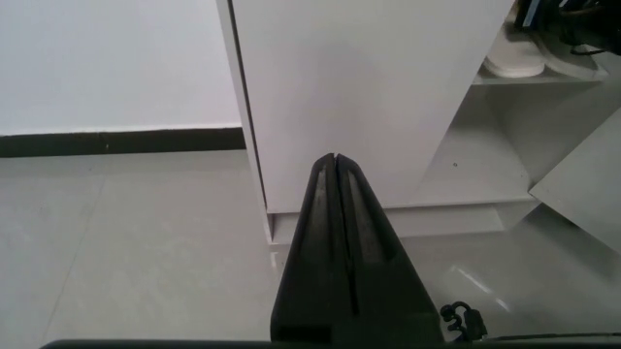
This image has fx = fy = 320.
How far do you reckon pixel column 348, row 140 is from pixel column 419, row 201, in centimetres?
22.6 centimeters.
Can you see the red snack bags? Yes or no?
No.
